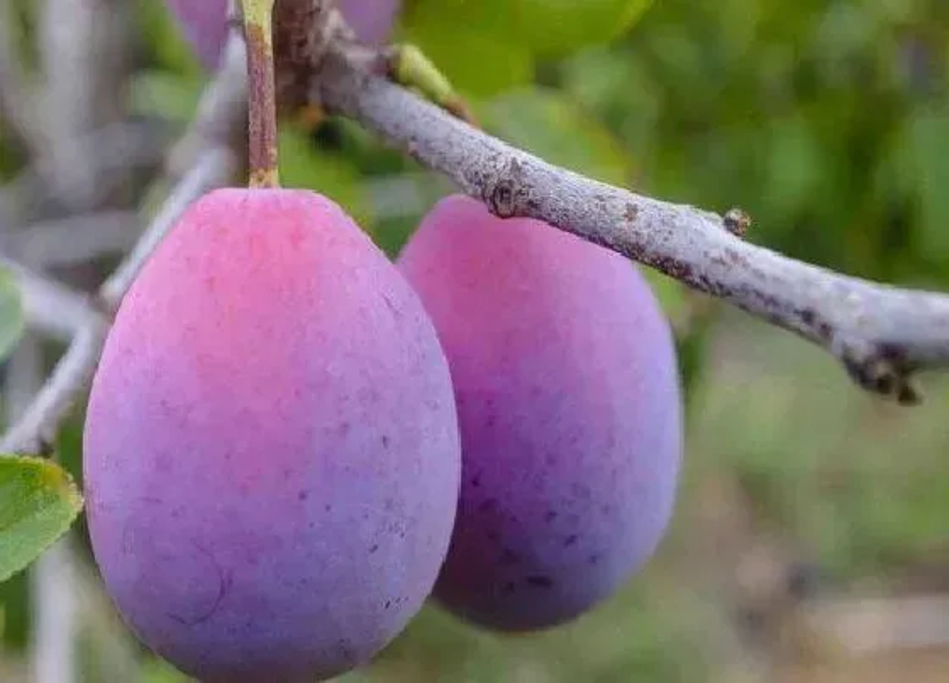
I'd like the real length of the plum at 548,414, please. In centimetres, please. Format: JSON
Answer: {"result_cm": 4.7}
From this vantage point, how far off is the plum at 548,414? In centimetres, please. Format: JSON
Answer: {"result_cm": 25.1}
